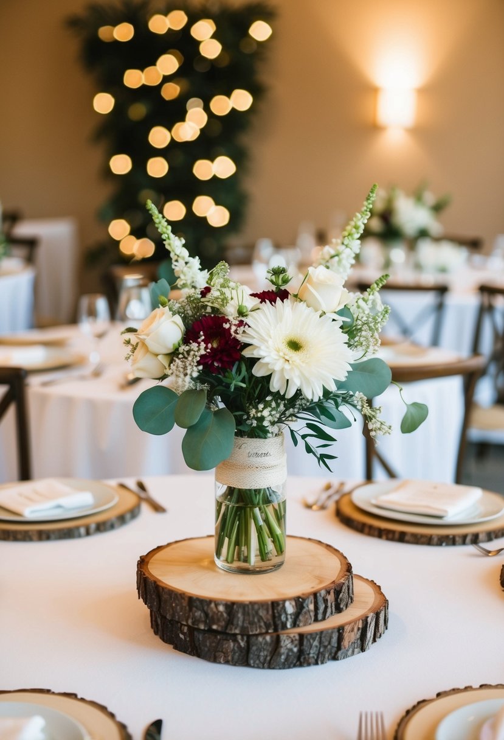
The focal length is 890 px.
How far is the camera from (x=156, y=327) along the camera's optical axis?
1116 millimetres

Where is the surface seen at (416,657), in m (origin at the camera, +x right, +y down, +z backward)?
(0.21, 0.37, -1.13)

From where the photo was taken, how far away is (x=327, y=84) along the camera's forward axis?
26.6ft

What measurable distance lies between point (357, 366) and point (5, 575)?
641 millimetres

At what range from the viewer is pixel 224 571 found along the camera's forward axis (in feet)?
3.97

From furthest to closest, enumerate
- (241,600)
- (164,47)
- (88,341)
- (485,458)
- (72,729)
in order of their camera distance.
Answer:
(164,47) > (485,458) > (88,341) > (241,600) > (72,729)

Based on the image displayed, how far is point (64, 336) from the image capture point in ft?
11.3

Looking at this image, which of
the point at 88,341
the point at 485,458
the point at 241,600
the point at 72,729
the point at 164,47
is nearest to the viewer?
the point at 72,729

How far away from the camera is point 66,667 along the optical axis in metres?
1.10

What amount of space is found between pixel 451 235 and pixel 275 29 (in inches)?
95.9

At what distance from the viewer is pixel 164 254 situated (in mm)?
8039

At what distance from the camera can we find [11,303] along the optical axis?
17.3ft

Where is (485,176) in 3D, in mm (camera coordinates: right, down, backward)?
(2048, -1699, -7805)

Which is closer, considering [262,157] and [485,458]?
[485,458]

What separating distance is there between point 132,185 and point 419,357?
5.31m

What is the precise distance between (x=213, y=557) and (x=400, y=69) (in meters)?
7.36

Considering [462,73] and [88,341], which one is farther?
[462,73]

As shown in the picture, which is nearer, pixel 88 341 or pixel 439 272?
pixel 88 341

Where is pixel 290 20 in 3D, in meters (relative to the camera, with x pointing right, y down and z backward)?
(0.34, -3.14, -8.00)

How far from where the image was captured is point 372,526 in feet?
5.09

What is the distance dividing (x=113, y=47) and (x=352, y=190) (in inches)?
97.7

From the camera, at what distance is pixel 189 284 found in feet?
3.96

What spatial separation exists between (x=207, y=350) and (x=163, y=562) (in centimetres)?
33
